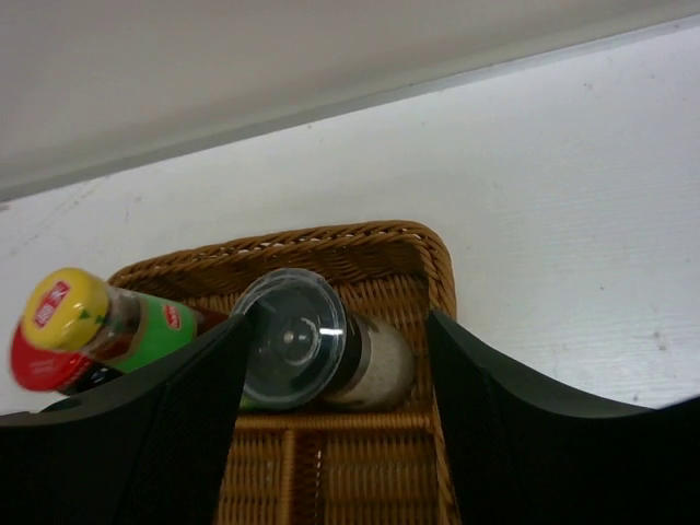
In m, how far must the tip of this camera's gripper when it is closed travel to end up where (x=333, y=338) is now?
0.037

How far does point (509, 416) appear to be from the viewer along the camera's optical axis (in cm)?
7.1

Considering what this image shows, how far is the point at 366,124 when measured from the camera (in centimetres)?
41.1

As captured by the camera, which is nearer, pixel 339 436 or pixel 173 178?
pixel 339 436

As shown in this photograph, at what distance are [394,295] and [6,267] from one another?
1.630 ft

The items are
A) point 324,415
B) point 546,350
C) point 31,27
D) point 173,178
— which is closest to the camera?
point 324,415

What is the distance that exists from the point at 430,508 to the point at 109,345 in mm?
207

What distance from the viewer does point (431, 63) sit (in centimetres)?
41.2

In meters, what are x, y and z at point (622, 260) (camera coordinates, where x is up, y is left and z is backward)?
(0.004, -0.183, -0.288)

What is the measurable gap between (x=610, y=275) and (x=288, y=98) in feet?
1.143

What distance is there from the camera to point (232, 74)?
16.81 inches

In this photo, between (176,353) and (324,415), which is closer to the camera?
(176,353)

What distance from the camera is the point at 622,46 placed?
1.147ft

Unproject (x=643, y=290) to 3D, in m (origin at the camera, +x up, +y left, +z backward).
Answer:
(-0.016, -0.190, -0.276)

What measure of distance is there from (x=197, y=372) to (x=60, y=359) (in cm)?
18.2

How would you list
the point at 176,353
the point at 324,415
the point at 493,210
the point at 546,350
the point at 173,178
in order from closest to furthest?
the point at 176,353, the point at 324,415, the point at 546,350, the point at 493,210, the point at 173,178

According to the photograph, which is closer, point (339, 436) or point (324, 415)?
point (324, 415)

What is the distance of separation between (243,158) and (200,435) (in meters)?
0.389

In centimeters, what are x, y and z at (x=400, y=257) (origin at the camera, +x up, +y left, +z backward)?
(0.6, -3.4, -30.1)

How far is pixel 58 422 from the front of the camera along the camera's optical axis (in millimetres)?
58

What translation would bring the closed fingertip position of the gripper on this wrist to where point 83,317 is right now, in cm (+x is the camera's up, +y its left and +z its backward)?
(0.0, 9.8, -1.4)

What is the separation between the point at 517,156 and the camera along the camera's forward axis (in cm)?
34.3

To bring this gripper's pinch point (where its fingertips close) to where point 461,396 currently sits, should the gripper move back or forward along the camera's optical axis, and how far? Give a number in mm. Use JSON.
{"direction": "back", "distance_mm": 46}

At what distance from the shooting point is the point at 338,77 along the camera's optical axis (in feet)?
1.415

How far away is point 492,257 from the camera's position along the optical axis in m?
0.319

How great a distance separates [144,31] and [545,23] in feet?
1.152

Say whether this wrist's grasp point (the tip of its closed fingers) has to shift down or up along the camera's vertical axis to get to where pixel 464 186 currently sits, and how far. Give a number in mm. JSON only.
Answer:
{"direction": "up", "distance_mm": 84}
